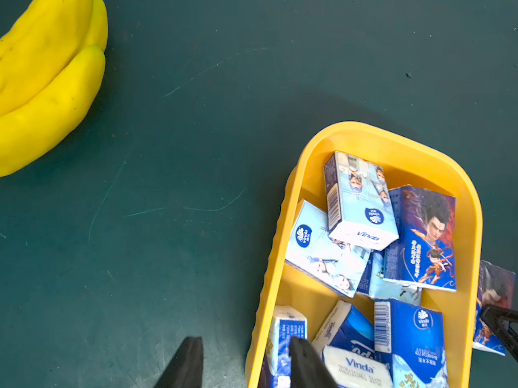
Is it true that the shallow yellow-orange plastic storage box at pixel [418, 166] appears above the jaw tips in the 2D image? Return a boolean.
True.
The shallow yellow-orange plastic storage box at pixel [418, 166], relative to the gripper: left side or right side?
Right.
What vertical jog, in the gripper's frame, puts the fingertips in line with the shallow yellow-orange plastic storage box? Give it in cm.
0.4 cm up.
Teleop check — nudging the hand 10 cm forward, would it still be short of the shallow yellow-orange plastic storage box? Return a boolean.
True
